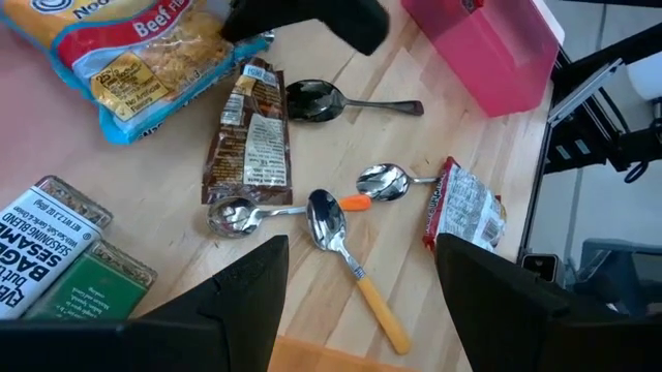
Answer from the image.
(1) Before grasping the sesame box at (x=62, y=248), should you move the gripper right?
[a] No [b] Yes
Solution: a
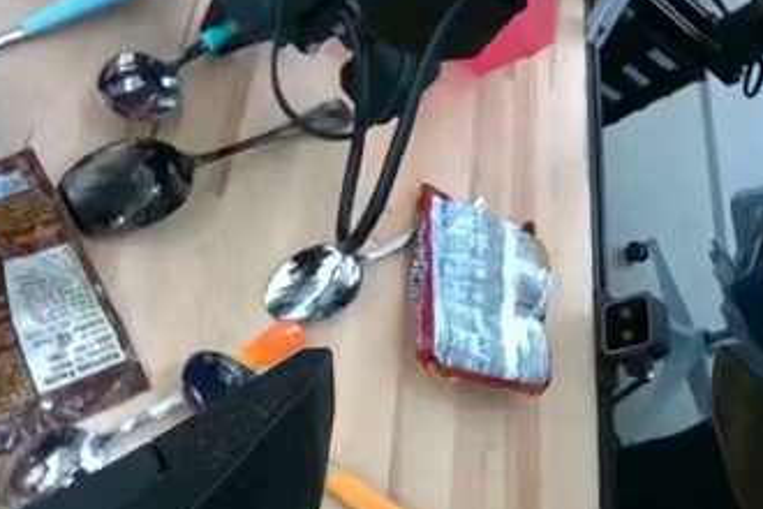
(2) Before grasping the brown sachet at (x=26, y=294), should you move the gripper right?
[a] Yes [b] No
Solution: b
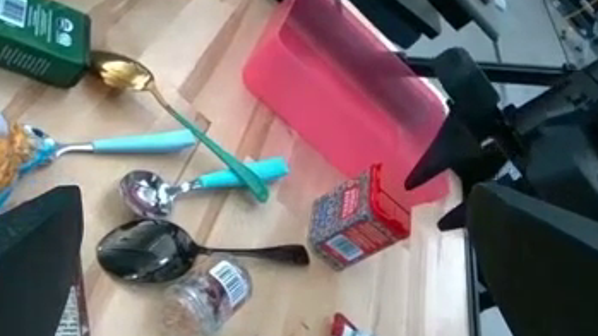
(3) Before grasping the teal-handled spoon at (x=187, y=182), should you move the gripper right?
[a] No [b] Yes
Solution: a
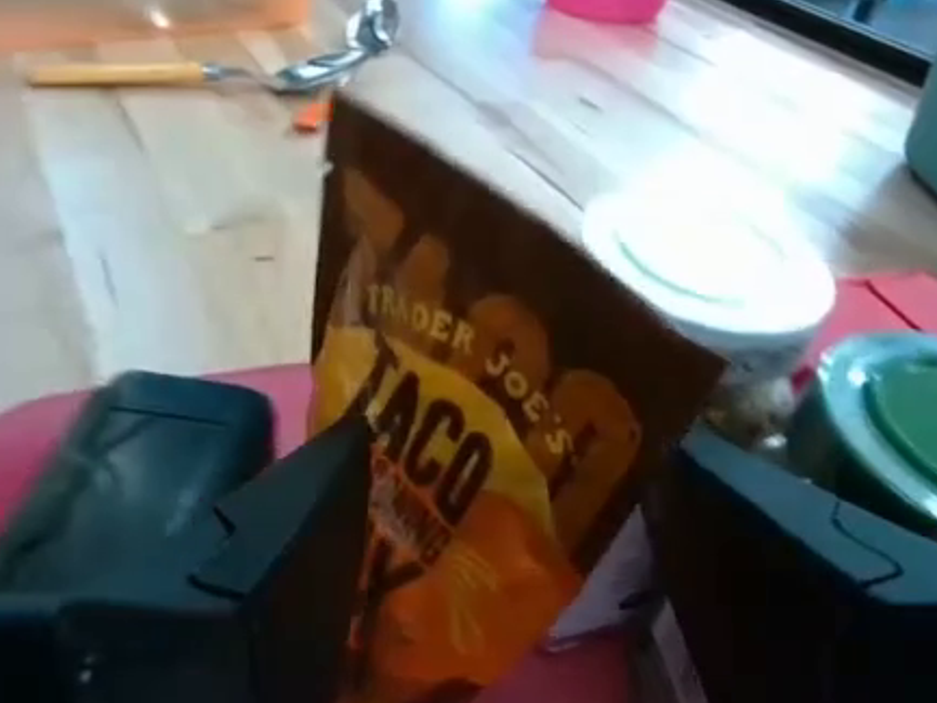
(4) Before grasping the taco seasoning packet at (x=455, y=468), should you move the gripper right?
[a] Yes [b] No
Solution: b
